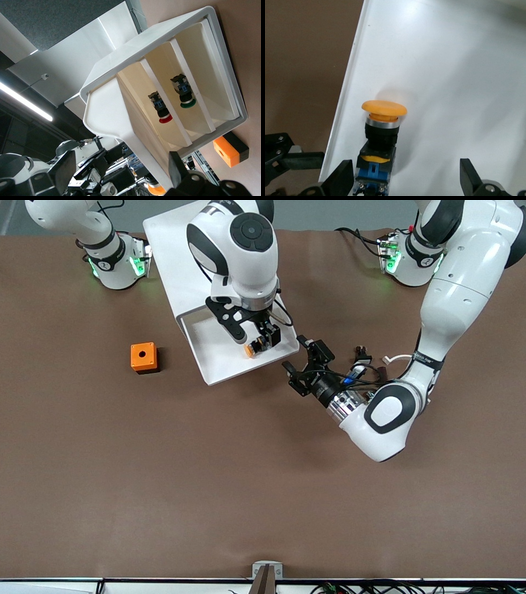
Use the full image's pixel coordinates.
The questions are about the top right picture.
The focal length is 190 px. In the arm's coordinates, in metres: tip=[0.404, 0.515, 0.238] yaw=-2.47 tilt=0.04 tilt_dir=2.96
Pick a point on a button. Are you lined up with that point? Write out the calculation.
Button: pixel (379, 142)
Going straight down, the gripper lands at: (408, 126)
Gap right in the picture ≈ -0.039 m
Gap up in the picture ≈ -0.014 m
Picture right, in the arm's axes = (cos(yaw), sin(yaw)) = (cos(-2.47), sin(-2.47)) = (-0.783, -0.622)
Picture up, in the arm's axes = (-sin(yaw), cos(yaw)) = (0.622, -0.783)
Move = gap right × picture right + gap up × picture up = -0.039 × (-0.783, -0.622) + (-0.014) × (0.622, -0.783) = (0.022, 0.035) m
Goal = tip + move = (0.404, 0.515) + (0.022, 0.035) = (0.426, 0.550) m
Distance to move = √(0.022² + 0.035²) = 0.041 m
Lined up (within 0.02 m)? 0.041 ≥ 0.02, so no
